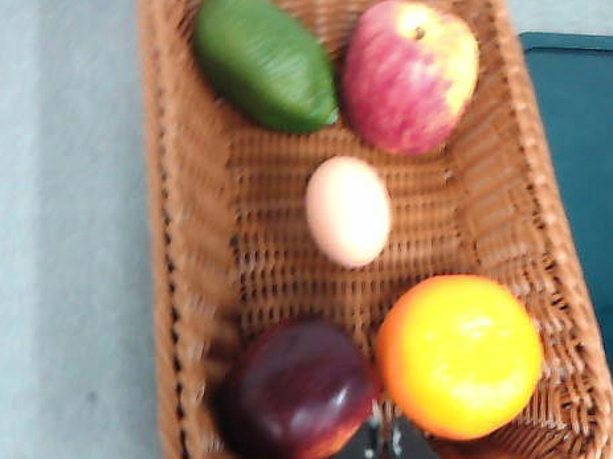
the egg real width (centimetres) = 4
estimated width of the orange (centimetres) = 7
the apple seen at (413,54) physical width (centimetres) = 7
